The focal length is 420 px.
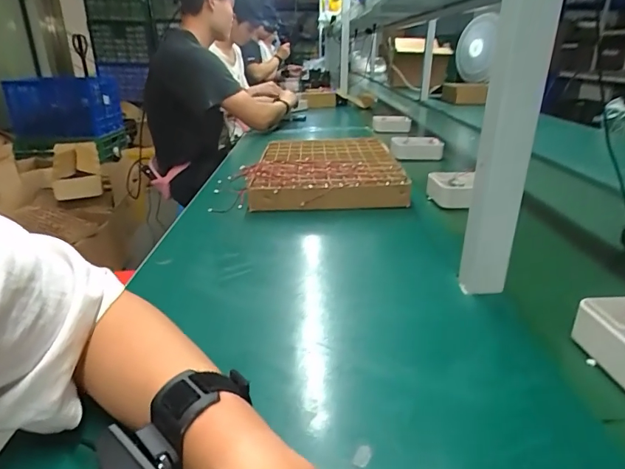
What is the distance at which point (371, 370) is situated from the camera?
1.224 ft

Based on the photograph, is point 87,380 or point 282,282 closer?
point 87,380

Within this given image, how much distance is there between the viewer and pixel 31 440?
0.305 metres

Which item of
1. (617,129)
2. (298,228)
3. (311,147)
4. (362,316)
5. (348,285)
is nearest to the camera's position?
(362,316)

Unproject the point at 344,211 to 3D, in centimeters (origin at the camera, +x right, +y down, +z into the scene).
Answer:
(5.7, -4.1, 74.3)

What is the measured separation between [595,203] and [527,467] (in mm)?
943

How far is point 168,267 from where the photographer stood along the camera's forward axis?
0.563 m

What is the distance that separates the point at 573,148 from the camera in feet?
4.972

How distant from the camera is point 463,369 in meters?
0.368

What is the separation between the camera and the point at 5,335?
0.255m

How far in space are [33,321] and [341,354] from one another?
0.809 feet

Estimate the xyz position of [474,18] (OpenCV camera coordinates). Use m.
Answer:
(0.918, -1.230, 2.414)

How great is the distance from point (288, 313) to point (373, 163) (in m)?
0.498

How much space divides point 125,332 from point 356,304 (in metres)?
0.242

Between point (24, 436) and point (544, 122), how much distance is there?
175.7cm

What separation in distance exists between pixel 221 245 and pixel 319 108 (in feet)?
5.331

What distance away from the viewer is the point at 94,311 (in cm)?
30.8

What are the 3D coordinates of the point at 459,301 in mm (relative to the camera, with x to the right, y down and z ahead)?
(163, 75, 473)

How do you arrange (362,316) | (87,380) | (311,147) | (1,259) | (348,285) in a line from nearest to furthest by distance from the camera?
(1,259), (87,380), (362,316), (348,285), (311,147)

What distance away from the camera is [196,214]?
0.764 meters

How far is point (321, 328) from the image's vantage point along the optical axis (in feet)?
1.420

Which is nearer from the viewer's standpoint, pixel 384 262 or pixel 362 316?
pixel 362 316
